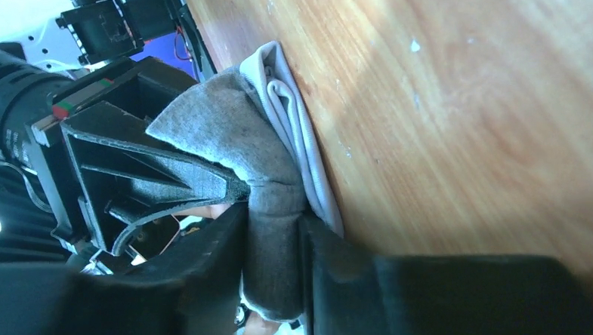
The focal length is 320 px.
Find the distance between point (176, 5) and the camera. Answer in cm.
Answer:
The depth of point (176, 5) is 44.8 cm.
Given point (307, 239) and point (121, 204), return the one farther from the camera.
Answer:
Given point (307, 239) and point (121, 204), the farther one from the lens is point (121, 204).
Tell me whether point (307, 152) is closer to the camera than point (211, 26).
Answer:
Yes.
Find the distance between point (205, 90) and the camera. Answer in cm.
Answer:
The estimated depth of point (205, 90) from the camera is 13.0 cm.
